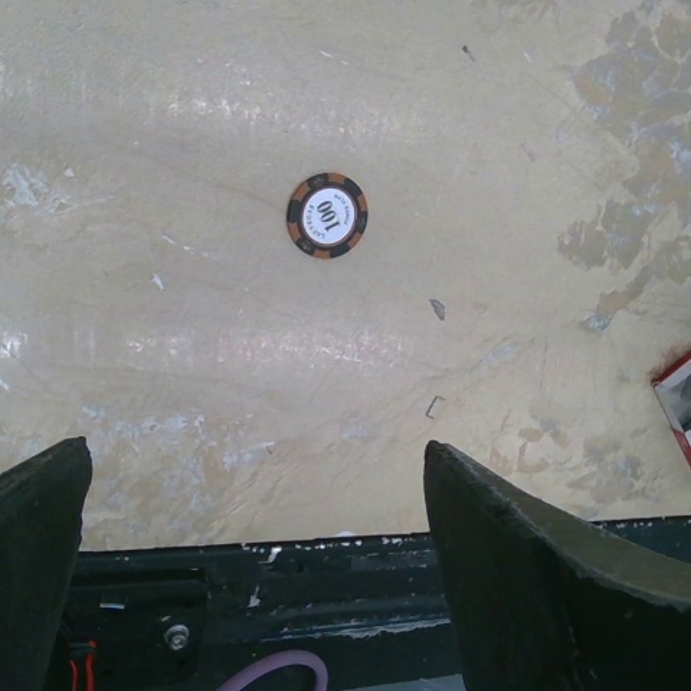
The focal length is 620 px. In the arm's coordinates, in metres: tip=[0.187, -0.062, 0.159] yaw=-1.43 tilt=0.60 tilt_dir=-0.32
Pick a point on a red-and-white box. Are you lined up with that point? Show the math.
Red-and-white box: pixel (690, 382)
Spot straight below the gripper: (173, 307)
Gap right in the picture ≈ 0.334 m
Gap up in the picture ≈ -0.071 m
Picture right, in the arm's axes = (cos(yaw), sin(yaw)) = (cos(-1.43), sin(-1.43)) = (0.140, -0.990)
Picture up, in the arm's axes = (-sin(yaw), cos(yaw)) = (0.990, 0.140)
Move = gap right * picture right + gap up * picture up = 0.334 * (0.140, -0.990) + (-0.071) * (0.990, 0.140) = (-0.024, -0.341) m
Target = tip + move = (0.187, -0.062) + (-0.024, -0.341) = (0.163, -0.403) m
Distance to move = sqrt((-0.024)^2 + (-0.341)^2) = 0.342 m
Lined up (within 0.02 m)? 0.342 >= 0.02, so no
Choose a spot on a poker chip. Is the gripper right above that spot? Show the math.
Poker chip: pixel (328, 209)
Spot straight below the gripper: (173, 307)
Gap right in the picture ≈ 0.074 m
Gap up in the picture ≈ 0.043 m
Picture right, in the arm's axes = (cos(yaw), sin(yaw)) = (cos(-1.43), sin(-1.43)) = (0.140, -0.990)
Picture up, in the arm's axes = (-sin(yaw), cos(yaw)) = (0.990, 0.140)
Move = gap right * picture right + gap up * picture up = 0.074 * (0.140, -0.990) + 0.043 * (0.990, 0.140) = (0.053, -0.067) m
Target = tip + move = (0.187, -0.062) + (0.053, -0.067) = (0.240, -0.129) m
Distance to move = sqrt(0.053^2 + (-0.067)^2) = 0.085 m
Lined up (within 0.02 m)? 0.085 >= 0.02, so no
